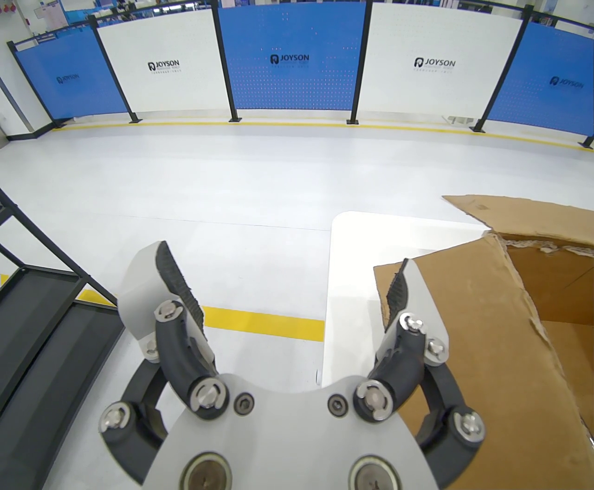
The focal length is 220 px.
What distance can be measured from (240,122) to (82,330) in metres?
2.640

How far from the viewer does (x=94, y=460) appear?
694 mm

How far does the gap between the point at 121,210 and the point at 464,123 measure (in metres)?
3.648

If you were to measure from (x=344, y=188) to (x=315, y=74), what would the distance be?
60.94 inches

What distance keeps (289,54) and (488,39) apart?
1.981 meters

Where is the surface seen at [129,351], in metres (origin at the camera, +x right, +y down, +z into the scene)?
(-0.707, 0.450, 0.952)

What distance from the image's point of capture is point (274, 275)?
1.229 meters

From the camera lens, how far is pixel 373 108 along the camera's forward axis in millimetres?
2506

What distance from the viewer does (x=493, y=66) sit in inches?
80.22

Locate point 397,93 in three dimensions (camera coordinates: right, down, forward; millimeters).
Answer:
(1204, -1737, 2361)

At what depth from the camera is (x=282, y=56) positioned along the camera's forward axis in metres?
2.260

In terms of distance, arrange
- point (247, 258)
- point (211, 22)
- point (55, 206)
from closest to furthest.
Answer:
point (247, 258), point (55, 206), point (211, 22)

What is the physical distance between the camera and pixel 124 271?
125.2cm

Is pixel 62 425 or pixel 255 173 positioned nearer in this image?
pixel 62 425

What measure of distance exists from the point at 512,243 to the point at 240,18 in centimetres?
303.3

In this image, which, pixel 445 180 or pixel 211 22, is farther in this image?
pixel 211 22

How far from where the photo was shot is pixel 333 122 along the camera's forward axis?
263.8 centimetres

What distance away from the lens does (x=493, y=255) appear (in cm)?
20.6

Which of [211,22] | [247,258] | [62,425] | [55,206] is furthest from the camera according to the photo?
[211,22]

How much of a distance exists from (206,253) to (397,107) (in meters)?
2.655

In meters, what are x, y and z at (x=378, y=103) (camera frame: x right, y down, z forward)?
(1.024, -1.672, 2.454)

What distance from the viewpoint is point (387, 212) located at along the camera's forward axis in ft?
5.115
